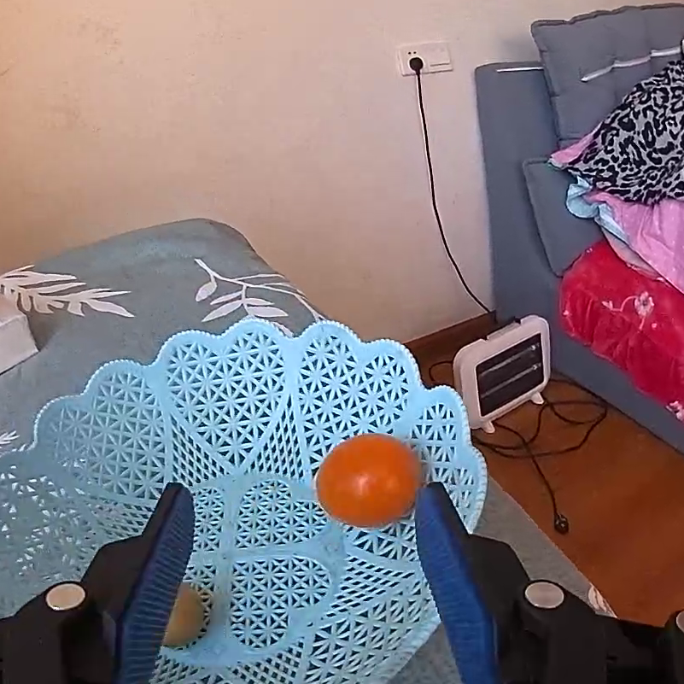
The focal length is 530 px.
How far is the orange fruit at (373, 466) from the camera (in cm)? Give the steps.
Actual span ≈ 3.7 cm
Endpoints: (352, 524), (385, 435)
Span in pixels = √((385 - 352)² + (524 - 435)²) = 95 px
Distance from the camera = focal length × actual span / span in pixels = 530 × 3.7 / 95 = 20.6 cm
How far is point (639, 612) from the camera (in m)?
0.776
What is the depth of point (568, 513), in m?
1.026
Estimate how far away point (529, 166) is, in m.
1.256
